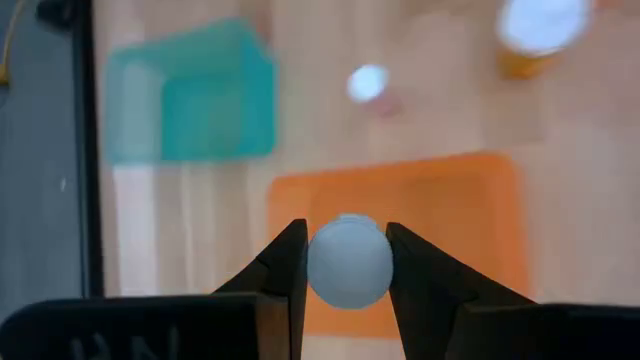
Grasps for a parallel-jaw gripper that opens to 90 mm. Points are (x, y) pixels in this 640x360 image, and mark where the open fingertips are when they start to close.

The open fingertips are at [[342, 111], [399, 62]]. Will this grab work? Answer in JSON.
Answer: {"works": true}

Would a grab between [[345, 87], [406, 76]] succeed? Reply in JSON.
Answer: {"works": true}

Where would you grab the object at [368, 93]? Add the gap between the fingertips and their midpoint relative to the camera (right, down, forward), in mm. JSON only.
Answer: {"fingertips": [[353, 112], [399, 76]], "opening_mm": 48, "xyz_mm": [45, -76, 276]}

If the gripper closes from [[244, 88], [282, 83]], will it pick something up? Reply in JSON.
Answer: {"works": true}

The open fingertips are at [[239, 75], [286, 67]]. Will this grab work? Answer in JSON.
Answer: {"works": true}

